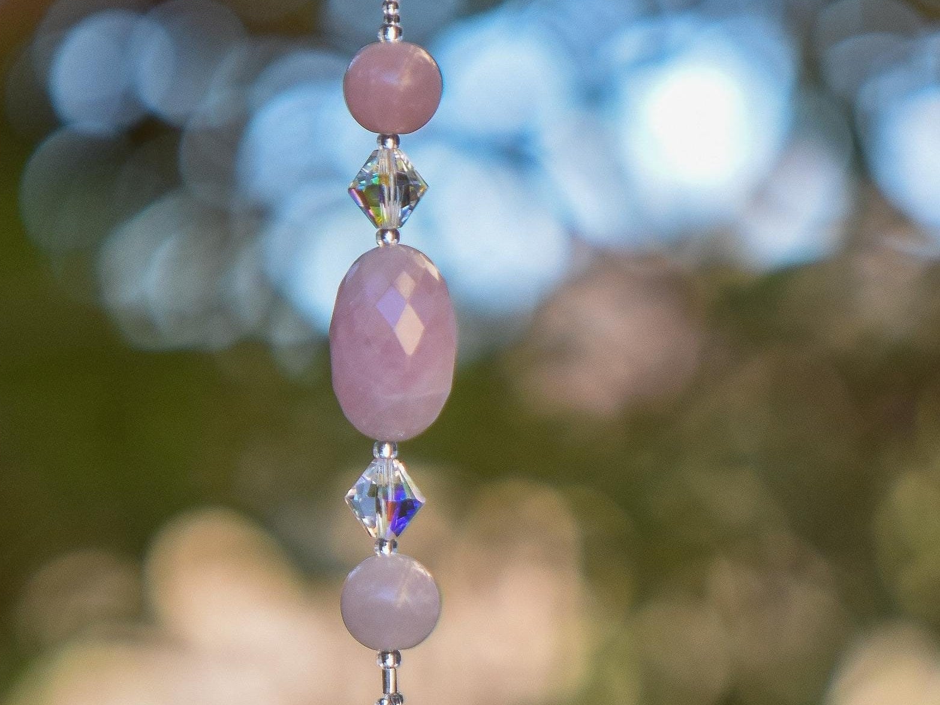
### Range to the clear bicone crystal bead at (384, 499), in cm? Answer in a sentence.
The scene depth at the clear bicone crystal bead at (384, 499) is 21.5 cm.

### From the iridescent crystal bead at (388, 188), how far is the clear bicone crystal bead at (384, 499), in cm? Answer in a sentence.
The clear bicone crystal bead at (384, 499) lies at a distance from the iridescent crystal bead at (388, 188) of about 3.2 cm.

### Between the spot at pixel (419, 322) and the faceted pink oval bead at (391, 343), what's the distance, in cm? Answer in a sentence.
Taking depth into account, the spot at pixel (419, 322) and the faceted pink oval bead at (391, 343) are 0.4 cm apart.

